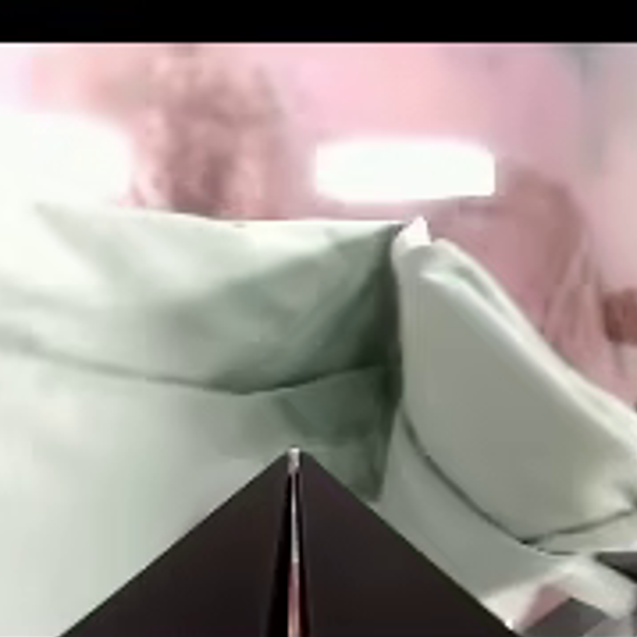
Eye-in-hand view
[request] Is it the point at (428, 129) or the point at (599, 371) that's farther from the camera?
[reply] The point at (599, 371)
[request] Is the point at (165, 183) more remote from the camera than the point at (585, 361)?
[reply] Nope
[request] Report the depth value at the point at (517, 140).
[reply] 650 millimetres
[request] Would the point at (393, 190) be farther from the viewpoint than the point at (48, 147)?
[reply] Yep
[request] Can you measure the point at (393, 190) to the point at (585, 361)?
[reply] 283 millimetres
